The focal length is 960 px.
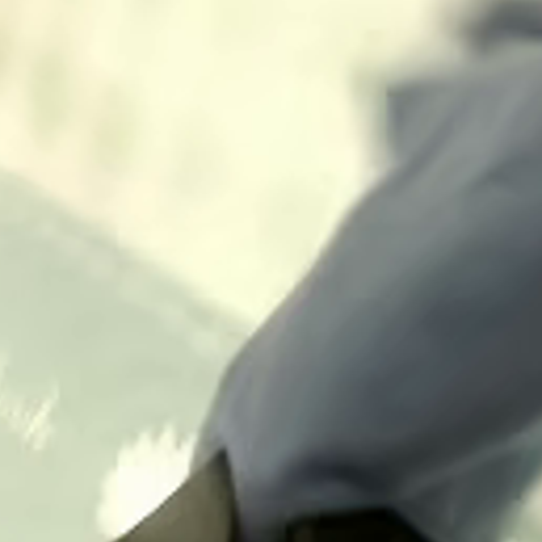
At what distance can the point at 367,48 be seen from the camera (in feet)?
1.48

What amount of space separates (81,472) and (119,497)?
0.131 feet

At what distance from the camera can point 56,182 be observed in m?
0.62

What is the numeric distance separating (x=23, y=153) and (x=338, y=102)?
273mm

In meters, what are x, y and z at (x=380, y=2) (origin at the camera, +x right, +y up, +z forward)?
(0.050, 0.124, 0.444)

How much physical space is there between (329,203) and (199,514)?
32.1cm

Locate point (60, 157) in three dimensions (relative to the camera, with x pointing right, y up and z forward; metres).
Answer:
(-0.135, 0.073, 0.618)

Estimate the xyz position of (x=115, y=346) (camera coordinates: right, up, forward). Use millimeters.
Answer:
(-94, -46, 578)

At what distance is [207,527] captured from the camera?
0.487 feet

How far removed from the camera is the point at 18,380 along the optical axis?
65.0cm

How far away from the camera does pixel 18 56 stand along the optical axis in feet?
2.15

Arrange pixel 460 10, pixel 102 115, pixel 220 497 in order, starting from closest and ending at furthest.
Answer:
pixel 220 497, pixel 460 10, pixel 102 115

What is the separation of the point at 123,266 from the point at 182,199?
0.06 m

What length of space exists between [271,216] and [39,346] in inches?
8.76

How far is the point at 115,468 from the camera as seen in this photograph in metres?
0.58

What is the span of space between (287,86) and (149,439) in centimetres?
21.8

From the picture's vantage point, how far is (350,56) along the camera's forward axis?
0.46 m

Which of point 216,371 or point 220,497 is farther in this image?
point 216,371

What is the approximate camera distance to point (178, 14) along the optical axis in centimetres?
54.4

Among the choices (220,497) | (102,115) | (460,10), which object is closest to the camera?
(220,497)

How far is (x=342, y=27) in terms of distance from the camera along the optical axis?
0.46 meters

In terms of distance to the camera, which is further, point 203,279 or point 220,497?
point 203,279
